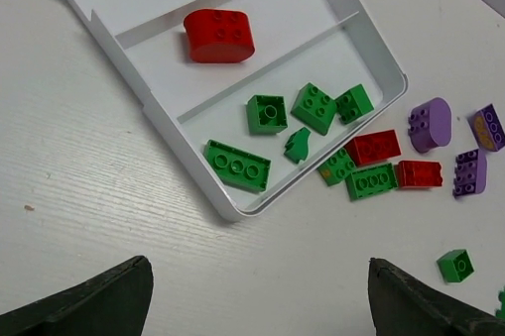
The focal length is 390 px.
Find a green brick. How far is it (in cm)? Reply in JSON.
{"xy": [375, 179], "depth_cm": 45.2}
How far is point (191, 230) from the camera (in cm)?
35.7
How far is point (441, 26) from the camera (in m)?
0.548
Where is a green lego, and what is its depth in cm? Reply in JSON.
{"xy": [243, 169], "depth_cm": 37.3}
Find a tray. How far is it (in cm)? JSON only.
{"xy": [315, 36], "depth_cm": 41.0}
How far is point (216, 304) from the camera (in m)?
0.360
